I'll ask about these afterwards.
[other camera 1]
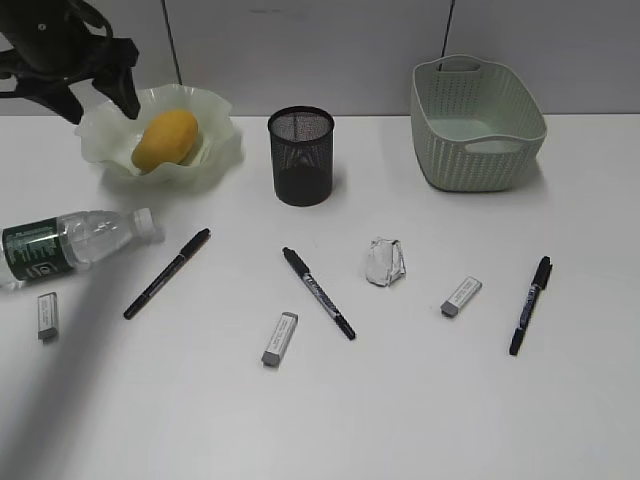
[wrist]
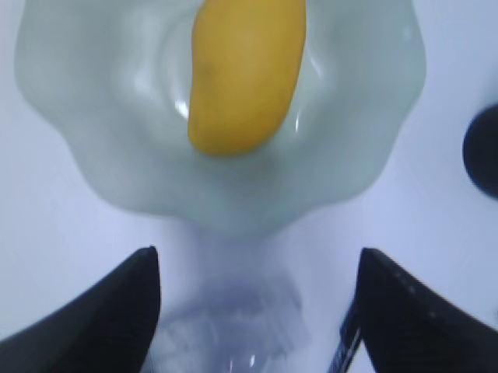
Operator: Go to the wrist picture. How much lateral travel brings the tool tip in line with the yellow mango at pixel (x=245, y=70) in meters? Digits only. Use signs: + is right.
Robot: -0.005
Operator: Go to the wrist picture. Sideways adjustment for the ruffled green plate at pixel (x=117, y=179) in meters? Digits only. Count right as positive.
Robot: -0.085
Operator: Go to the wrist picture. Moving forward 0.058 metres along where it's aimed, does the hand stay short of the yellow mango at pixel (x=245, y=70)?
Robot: Yep
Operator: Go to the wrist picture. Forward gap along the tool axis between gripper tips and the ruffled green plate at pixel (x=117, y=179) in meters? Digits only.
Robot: 0.121
